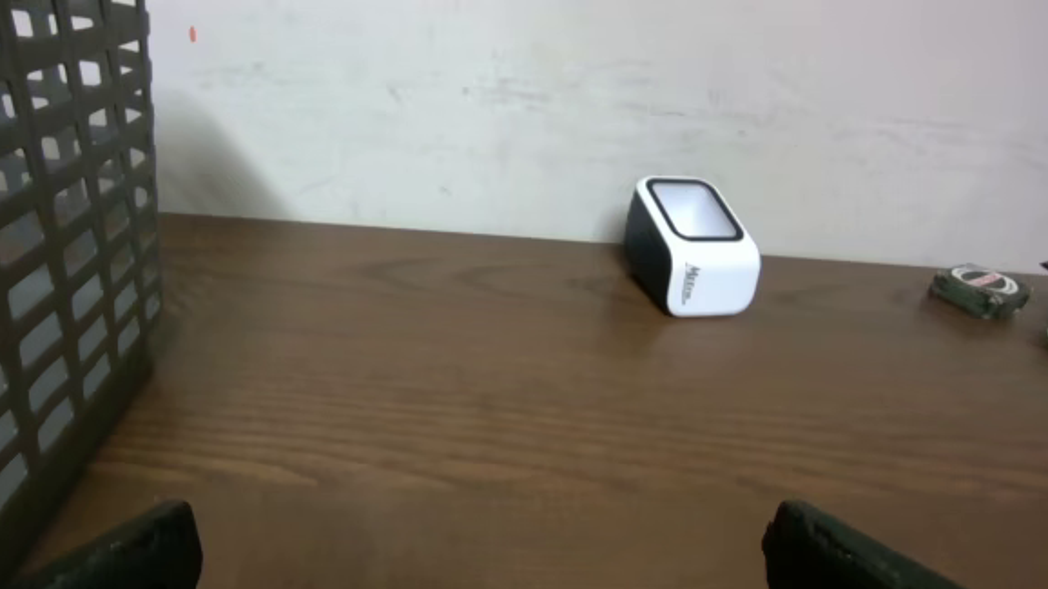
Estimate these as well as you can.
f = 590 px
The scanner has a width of 12 cm.
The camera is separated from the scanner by 48 cm.
